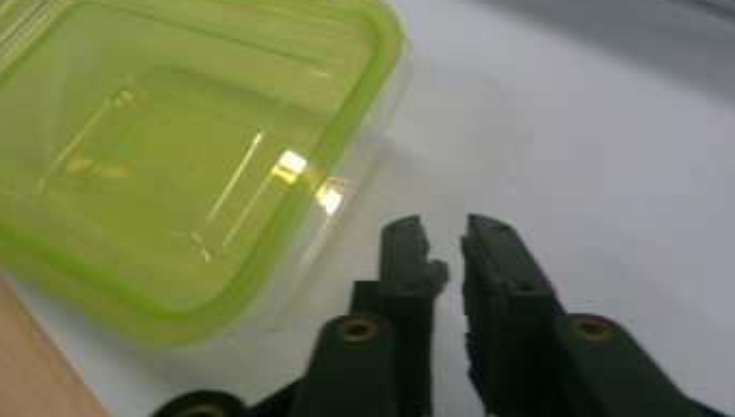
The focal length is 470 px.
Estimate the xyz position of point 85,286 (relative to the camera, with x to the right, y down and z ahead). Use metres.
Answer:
(-0.100, 0.028, 0.174)

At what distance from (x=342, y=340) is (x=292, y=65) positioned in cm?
16.0

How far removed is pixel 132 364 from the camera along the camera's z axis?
159mm

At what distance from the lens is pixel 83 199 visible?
7.65 inches

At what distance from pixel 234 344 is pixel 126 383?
3.7cm

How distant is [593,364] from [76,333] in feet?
0.563

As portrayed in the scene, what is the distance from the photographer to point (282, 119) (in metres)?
0.192

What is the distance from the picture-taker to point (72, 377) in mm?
180

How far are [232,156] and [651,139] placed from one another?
154mm

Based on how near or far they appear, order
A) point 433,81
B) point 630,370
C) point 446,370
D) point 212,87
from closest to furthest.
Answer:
1. point 630,370
2. point 446,370
3. point 433,81
4. point 212,87

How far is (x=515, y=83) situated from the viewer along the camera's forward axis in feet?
0.583

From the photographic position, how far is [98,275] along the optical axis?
0.576 ft

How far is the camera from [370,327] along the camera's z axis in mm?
71

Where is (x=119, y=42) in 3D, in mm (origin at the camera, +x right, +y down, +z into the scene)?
(-115, -78, 232)

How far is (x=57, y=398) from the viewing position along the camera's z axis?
0.582 feet

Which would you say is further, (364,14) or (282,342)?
(364,14)

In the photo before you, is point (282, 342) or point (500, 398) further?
point (282, 342)

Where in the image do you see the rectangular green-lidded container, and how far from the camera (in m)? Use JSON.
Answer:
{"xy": [163, 141], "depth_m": 0.199}
